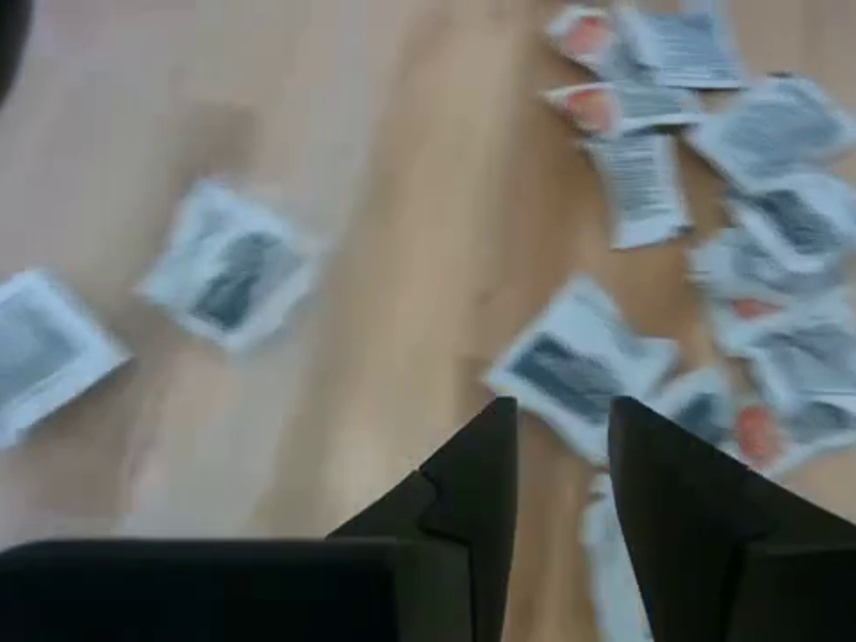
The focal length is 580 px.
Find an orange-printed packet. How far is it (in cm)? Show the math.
Location: (614, 109)
Edge pixels: (560, 109), (701, 109)
Size in the image = 701 - 560 = 141 px
Actual size ≈ 5.7 cm
Distance from the camera = focal length × actual size / size in the image = 580 × 5.7 / 141 = 23.4 cm
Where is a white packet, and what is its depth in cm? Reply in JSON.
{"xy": [635, 159], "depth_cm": 22.5}
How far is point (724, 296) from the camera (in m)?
0.20
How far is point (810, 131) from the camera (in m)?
0.23
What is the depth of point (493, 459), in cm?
7.9
